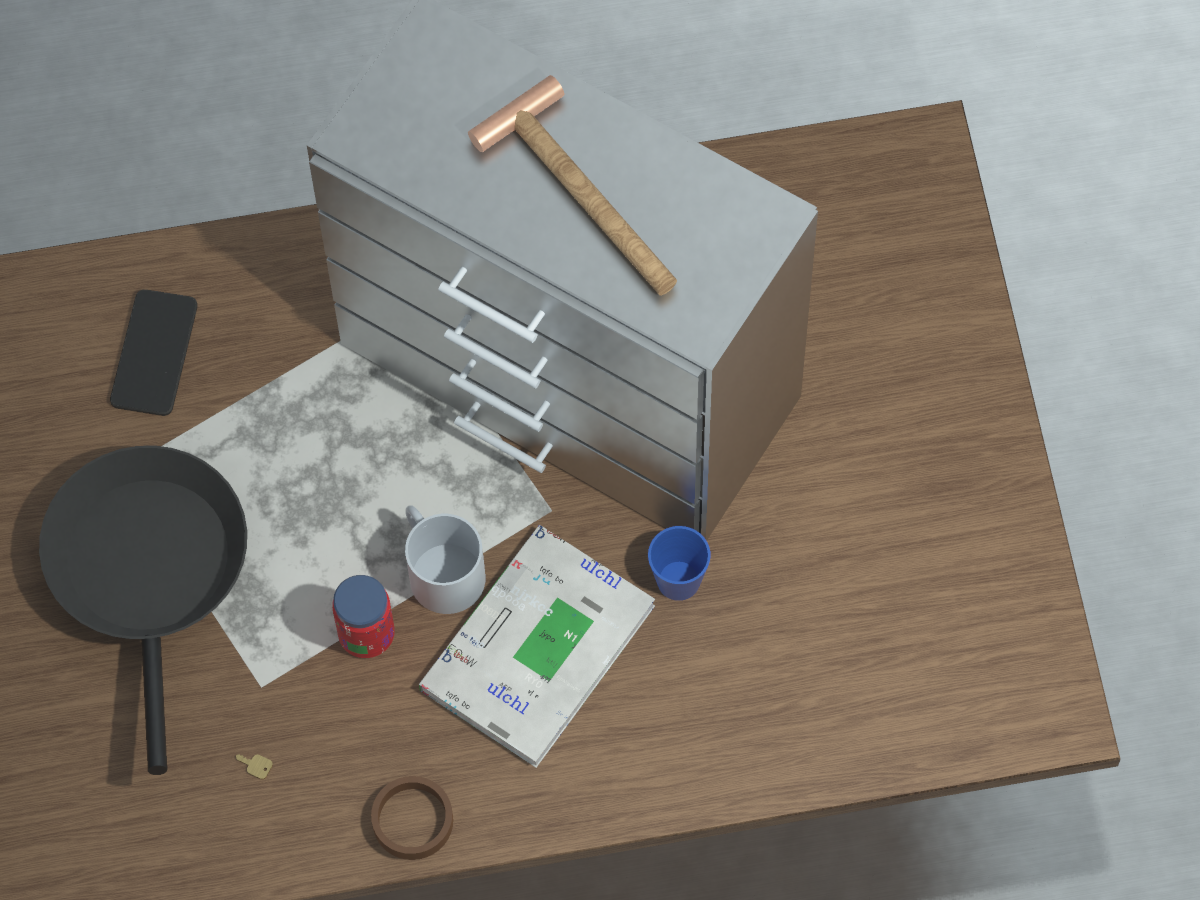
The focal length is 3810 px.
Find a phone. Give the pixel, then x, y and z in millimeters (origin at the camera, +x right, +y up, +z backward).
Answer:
[153, 352], at (-529, 116, -4511)

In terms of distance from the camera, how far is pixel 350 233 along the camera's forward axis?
4.192 metres

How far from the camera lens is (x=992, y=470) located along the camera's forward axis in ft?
14.594

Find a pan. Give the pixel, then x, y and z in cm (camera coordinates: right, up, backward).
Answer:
(144,555), at (-52.8, -12.2, -441.4)

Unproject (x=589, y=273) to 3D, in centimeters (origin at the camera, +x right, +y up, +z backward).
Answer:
(-1.1, 18.6, -401.7)

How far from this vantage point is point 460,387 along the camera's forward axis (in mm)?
4297

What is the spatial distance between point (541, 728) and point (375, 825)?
218 millimetres

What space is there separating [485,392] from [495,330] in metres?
0.120

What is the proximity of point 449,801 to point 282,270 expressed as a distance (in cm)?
70.7

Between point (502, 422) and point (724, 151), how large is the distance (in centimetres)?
46.4

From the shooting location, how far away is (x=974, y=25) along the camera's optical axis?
5471 millimetres

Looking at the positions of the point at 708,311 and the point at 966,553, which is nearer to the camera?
the point at 708,311

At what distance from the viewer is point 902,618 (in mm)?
4377

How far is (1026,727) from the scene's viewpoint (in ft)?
14.185

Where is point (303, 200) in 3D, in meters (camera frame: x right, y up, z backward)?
(-0.419, 0.352, -5.373)

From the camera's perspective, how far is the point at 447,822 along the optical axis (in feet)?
13.983

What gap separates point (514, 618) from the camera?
4.358 meters

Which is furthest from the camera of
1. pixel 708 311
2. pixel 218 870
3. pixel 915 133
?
pixel 915 133
